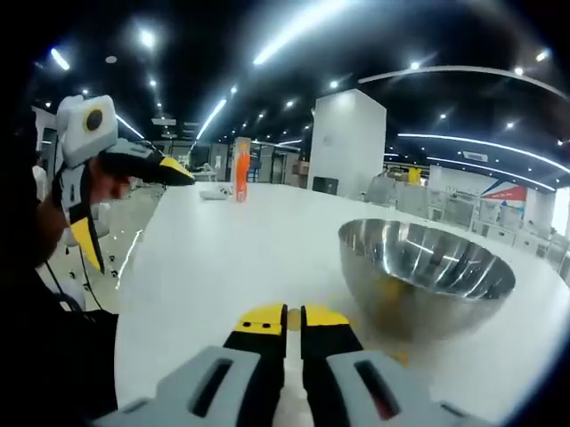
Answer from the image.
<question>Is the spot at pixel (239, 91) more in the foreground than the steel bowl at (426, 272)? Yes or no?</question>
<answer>no</answer>
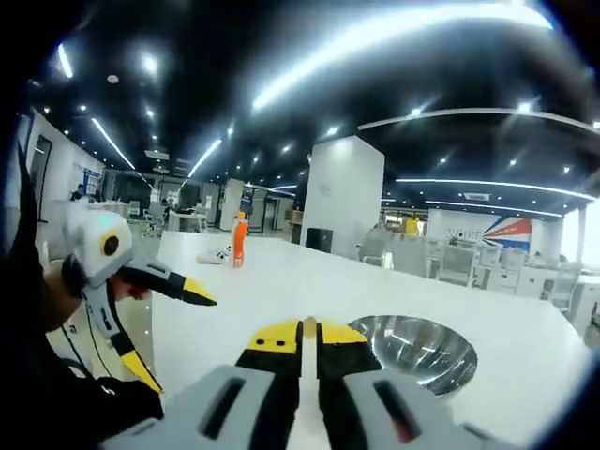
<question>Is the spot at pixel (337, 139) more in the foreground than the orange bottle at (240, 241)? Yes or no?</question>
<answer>no</answer>
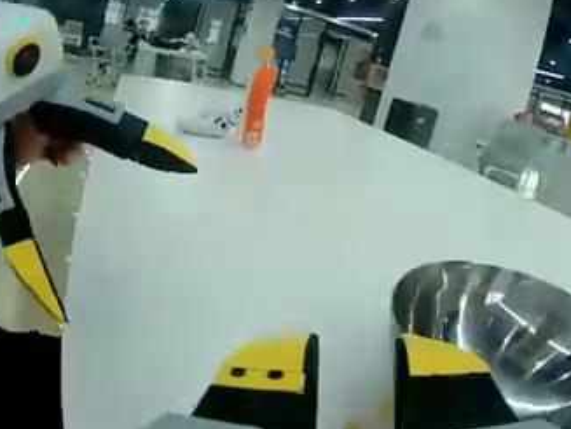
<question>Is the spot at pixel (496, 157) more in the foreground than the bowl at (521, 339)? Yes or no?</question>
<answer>no</answer>
